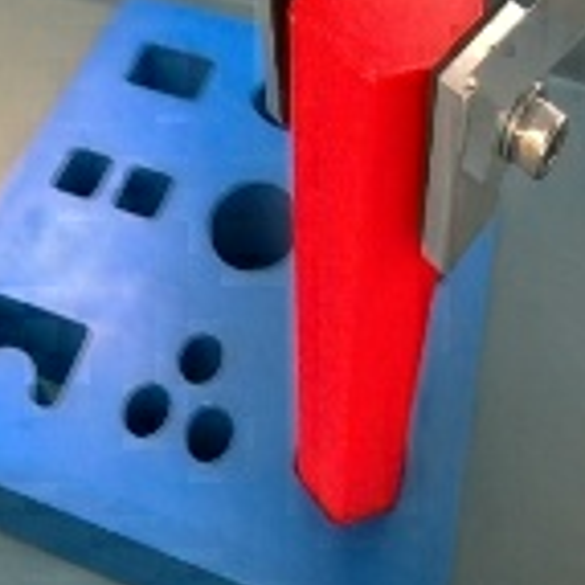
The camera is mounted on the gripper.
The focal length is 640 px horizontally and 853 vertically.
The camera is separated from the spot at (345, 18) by 11.3 cm.
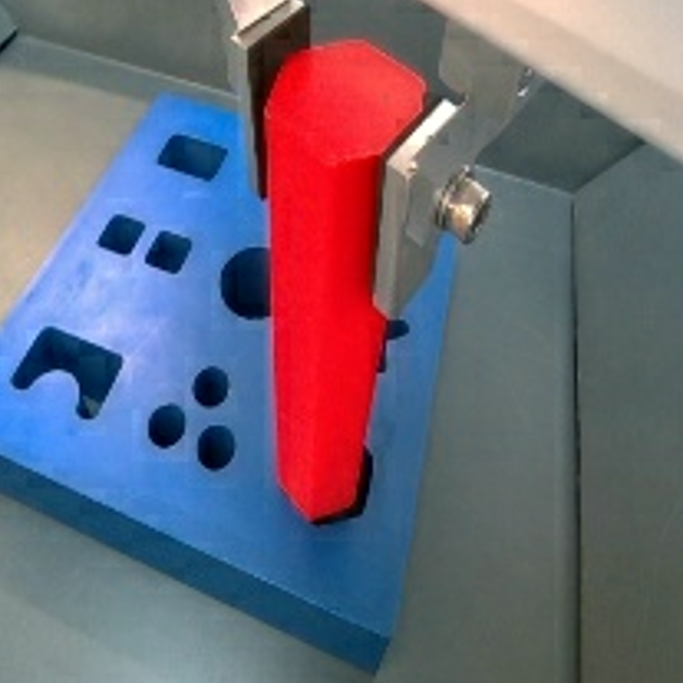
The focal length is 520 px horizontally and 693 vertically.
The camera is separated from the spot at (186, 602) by 25.9 cm.
